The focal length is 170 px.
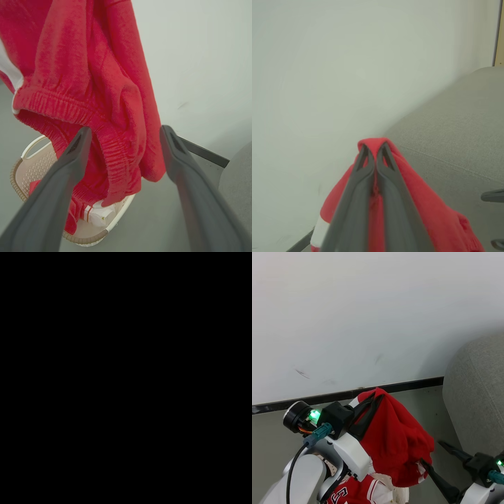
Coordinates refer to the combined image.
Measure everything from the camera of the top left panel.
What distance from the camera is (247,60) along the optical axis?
41.9 centimetres

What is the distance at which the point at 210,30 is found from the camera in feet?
1.395

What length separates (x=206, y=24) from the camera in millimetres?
422

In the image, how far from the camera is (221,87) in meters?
0.470

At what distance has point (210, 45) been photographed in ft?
1.438

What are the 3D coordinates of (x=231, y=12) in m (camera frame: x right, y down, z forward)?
(0.226, -0.244, 0.391)

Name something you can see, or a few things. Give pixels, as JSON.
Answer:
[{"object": "basket", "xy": [31, 168]}]

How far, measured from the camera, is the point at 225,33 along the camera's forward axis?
1.359ft

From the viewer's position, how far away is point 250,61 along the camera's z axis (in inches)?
16.39

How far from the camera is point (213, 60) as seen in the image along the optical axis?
450mm

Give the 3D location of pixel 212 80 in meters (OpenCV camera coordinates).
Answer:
(0.226, -0.120, 0.472)
